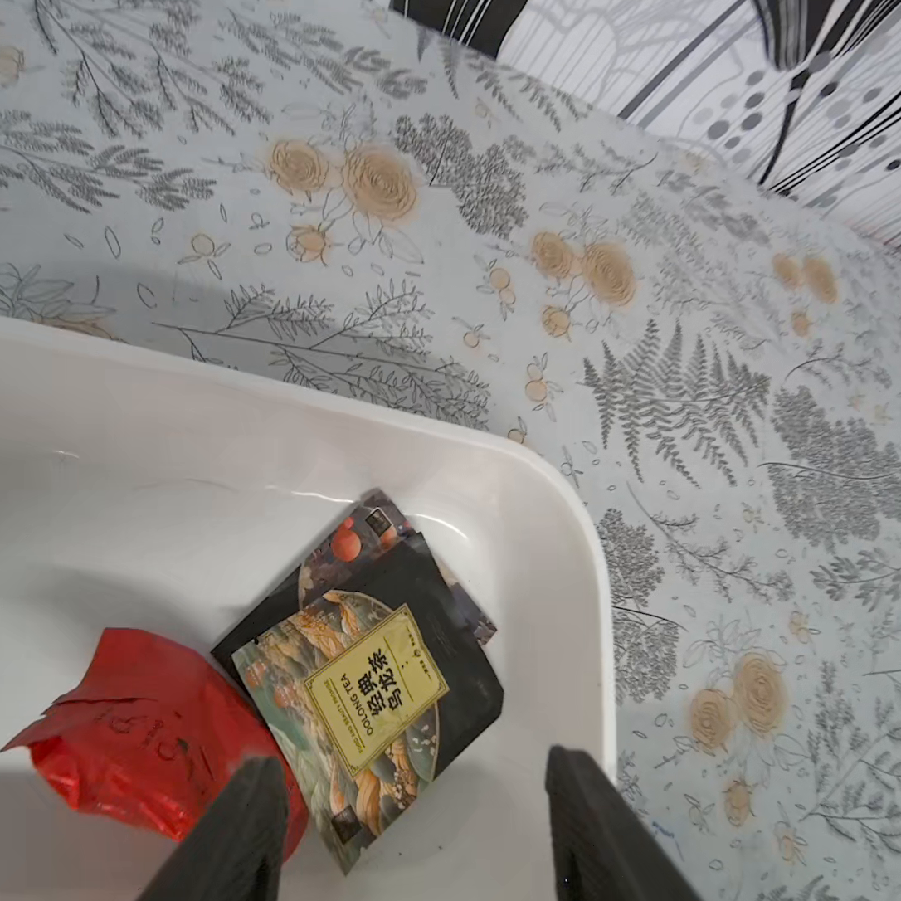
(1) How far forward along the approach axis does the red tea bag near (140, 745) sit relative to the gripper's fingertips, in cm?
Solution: 3.8 centimeters
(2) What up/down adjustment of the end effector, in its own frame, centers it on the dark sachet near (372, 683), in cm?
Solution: 7.4 centimeters down
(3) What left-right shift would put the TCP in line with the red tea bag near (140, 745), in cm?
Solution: 7.1 centimeters left
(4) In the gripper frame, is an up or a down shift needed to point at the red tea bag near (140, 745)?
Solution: down
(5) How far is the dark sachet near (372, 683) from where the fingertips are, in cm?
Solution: 11.6 centimeters
